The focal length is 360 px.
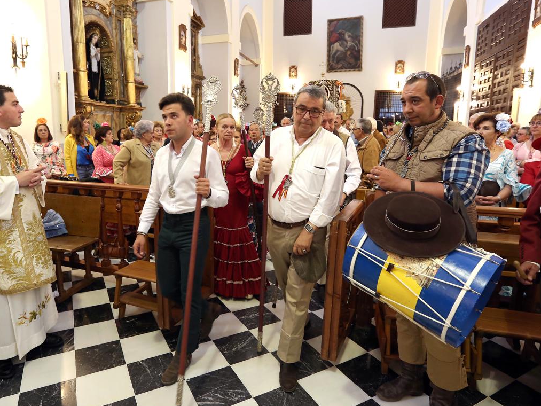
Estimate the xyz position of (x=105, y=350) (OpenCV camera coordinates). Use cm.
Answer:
(-122, 108, 255)

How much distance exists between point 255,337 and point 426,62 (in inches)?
609

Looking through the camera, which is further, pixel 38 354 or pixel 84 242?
pixel 84 242

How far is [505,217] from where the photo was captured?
2.67 meters

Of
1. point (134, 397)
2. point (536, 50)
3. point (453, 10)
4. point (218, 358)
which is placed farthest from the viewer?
point (453, 10)

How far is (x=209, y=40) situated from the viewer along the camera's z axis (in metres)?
12.3

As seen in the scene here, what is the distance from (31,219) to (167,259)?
990mm

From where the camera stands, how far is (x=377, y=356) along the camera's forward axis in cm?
269

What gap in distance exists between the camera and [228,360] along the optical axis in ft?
8.28

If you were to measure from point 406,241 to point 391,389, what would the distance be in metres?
1.11

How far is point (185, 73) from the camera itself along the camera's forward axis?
9615mm

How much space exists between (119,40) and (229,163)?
7078mm

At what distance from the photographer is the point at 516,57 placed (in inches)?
296

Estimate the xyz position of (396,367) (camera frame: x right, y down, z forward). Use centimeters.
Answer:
(85, 112, 257)

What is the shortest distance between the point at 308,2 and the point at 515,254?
15846 mm

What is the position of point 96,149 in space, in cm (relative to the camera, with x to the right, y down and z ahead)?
(-239, -73, 464)

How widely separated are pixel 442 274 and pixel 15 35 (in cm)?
610

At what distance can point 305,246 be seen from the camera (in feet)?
6.84

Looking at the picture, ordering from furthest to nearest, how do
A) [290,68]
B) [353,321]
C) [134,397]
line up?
1. [290,68]
2. [353,321]
3. [134,397]

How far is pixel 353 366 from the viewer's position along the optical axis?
256 centimetres

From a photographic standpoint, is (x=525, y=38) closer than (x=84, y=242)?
No

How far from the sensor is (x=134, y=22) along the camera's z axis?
8611mm

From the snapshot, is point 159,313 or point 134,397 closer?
point 134,397
